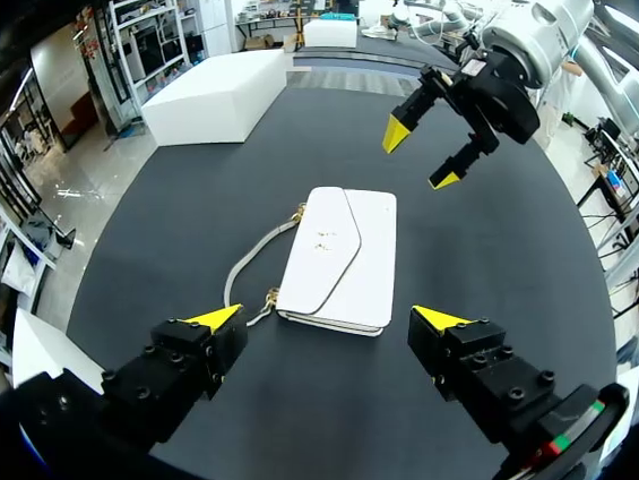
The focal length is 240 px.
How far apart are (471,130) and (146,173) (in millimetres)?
958

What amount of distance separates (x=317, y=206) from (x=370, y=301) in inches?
6.22

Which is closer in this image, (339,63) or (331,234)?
(331,234)

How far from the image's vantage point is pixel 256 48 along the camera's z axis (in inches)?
153.89

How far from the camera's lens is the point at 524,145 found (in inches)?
22.52

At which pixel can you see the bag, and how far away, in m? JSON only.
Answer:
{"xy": [338, 257], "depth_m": 0.297}

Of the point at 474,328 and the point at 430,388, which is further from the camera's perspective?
the point at 430,388

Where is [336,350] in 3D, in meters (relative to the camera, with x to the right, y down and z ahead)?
(0.021, 0.145, 0.290)

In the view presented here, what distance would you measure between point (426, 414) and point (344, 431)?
0.363ft

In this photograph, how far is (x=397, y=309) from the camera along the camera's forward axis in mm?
317

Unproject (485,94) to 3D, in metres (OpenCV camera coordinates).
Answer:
(0.156, -0.135, 0.153)

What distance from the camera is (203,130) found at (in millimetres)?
508

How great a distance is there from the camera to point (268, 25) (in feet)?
11.694

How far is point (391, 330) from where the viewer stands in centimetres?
30.1

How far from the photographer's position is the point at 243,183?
45.5cm

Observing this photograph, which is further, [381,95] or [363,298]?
[381,95]

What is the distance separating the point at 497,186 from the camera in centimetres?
45.0

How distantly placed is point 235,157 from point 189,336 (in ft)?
1.672
